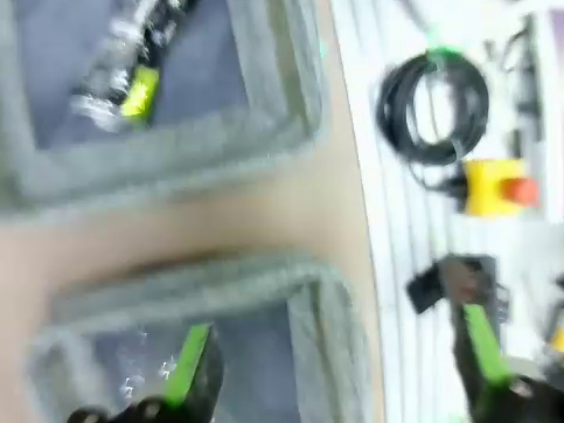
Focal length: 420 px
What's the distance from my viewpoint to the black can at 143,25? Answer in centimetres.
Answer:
Relative to the camera, the black can at 143,25 sits at a depth of 28.0 cm.
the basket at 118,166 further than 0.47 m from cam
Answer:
no
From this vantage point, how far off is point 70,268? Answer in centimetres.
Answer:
The depth of point 70,268 is 29.1 cm.
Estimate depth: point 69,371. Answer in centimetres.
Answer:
Point 69,371 is at a depth of 29.7 cm.
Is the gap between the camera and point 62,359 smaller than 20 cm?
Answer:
no
